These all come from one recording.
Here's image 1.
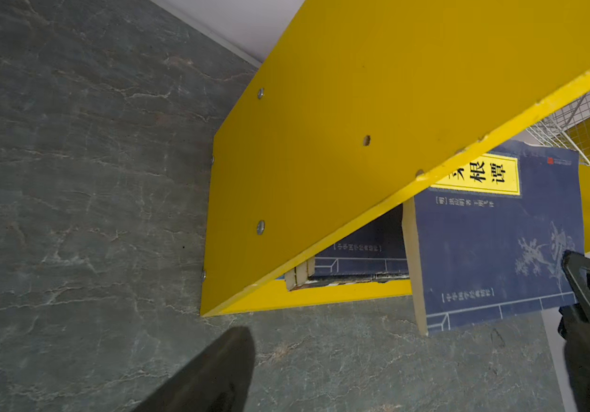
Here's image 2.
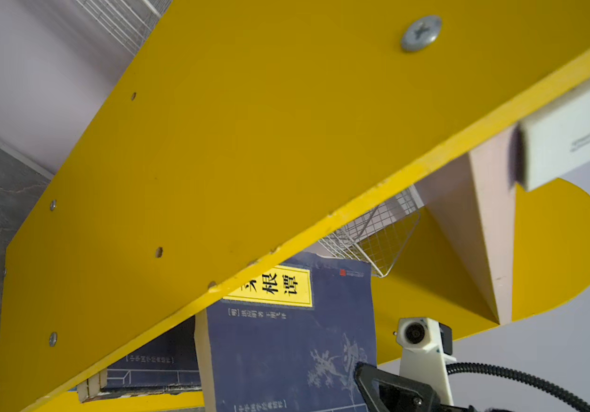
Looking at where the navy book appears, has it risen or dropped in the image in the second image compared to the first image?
dropped
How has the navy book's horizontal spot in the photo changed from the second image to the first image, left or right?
right
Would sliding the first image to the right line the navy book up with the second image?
no
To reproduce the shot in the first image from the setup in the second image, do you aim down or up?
down
